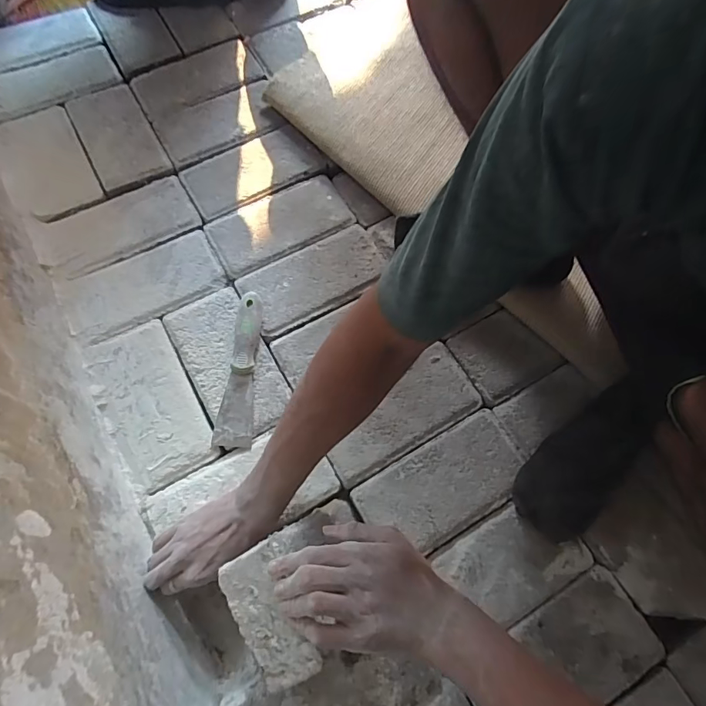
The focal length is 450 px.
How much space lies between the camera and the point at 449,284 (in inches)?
11.58

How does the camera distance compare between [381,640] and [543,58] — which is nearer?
[543,58]

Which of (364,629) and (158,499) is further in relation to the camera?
(158,499)

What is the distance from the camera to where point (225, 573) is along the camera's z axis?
0.380 meters

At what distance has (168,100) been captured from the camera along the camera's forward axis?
74.8 cm

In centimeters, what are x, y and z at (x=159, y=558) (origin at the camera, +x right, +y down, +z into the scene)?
(-19.8, 21.0, 45.9)

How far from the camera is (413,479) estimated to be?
540 mm

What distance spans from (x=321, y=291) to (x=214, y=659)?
0.460 metres

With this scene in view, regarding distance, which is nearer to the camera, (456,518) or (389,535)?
(389,535)

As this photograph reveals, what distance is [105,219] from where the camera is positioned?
2.175 feet

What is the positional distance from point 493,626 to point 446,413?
0.900 ft

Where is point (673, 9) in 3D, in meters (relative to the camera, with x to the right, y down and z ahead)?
(0.110, -0.118, 0.154)

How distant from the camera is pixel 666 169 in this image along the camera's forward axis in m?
0.186

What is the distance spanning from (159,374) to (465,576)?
44.5 centimetres

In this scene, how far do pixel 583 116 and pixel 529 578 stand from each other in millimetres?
503

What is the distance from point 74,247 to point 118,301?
11.3cm

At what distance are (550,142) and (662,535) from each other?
538 mm

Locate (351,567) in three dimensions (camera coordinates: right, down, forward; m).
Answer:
(-0.001, 0.166, 0.347)

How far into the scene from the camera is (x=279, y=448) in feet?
1.398

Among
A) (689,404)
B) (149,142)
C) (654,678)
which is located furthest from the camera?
(149,142)

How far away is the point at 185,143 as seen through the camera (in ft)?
2.337

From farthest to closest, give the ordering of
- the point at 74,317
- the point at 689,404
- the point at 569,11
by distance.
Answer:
the point at 74,317 → the point at 689,404 → the point at 569,11

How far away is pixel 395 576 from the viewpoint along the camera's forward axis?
14.04 inches
